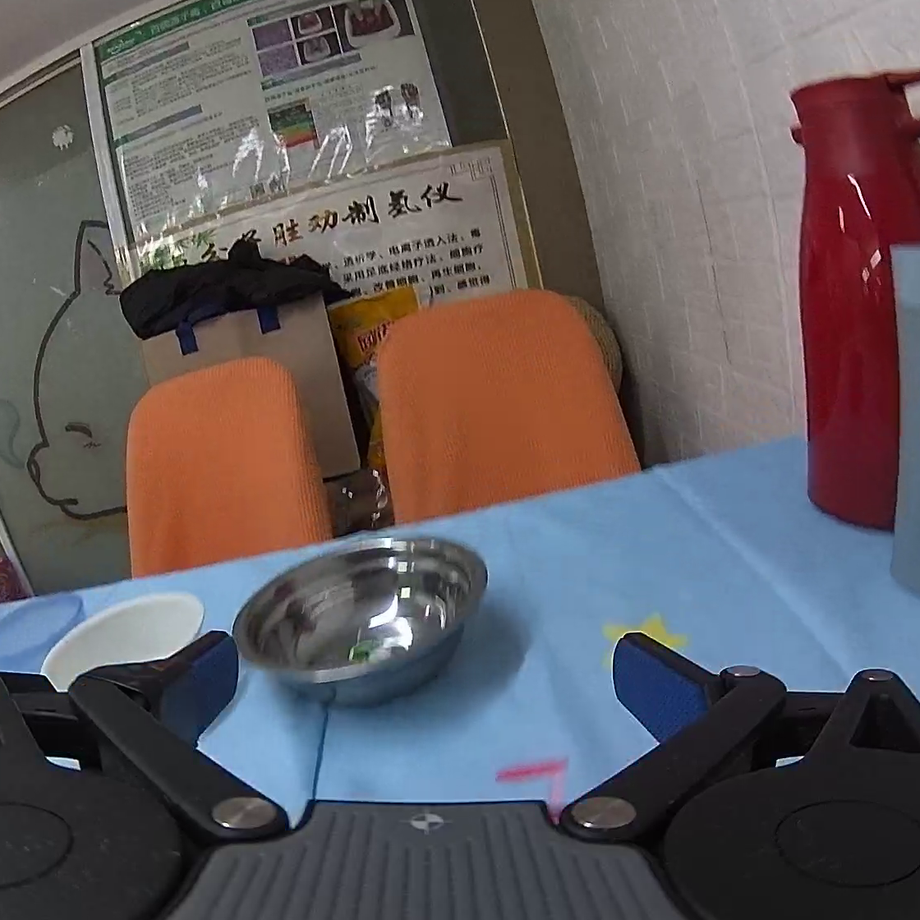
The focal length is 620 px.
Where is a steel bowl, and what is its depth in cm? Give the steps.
Location: (360, 616)
Edge pixels: (262, 670), (486, 565)
Apparent span = √((486 - 262)² + (670 - 565)²) = 247 px
Real span ≈ 13.1 cm
Depth = focal length × real span / apparent span = 620 × 13.1 / 247 = 32.9 cm
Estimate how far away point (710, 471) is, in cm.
47.5
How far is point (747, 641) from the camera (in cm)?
27.7
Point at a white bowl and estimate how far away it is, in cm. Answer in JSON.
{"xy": [124, 637], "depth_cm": 37.4}
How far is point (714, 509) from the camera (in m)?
0.417
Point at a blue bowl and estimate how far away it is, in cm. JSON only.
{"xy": [32, 625], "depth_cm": 41.6}
